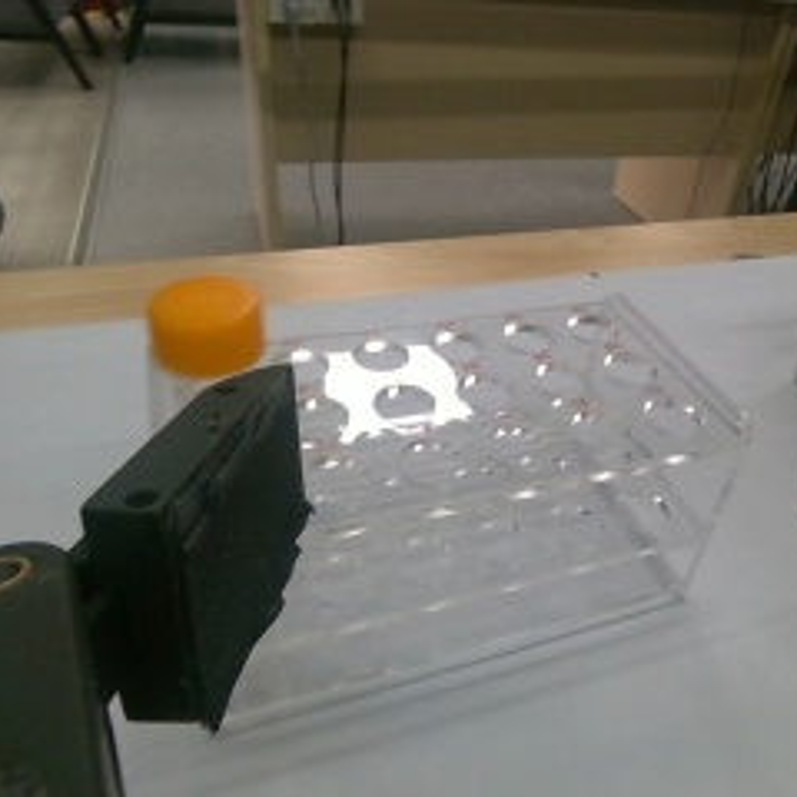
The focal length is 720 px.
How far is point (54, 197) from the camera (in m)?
2.030
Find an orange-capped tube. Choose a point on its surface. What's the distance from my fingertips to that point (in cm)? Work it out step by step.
Where the fingertips would meet: at (547, 411), depth ≈ 11.2 cm
Orange-capped tube: at (210, 333), depth ≈ 12.9 cm
Forward = object depth - fingertip depth = 12.9 - 11.2 = 1.7 cm
Right of the fingertips ≈ -5.9 cm
Down from the fingertips ≈ -1.4 cm
Straight-line distance = sqrt(forward^2 + right^2 + down^2) = sqrt(1.7^2 + (-5.9)^2 + (-1.4)^2) = 6.3 cm
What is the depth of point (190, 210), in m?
2.042
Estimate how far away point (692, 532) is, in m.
0.218
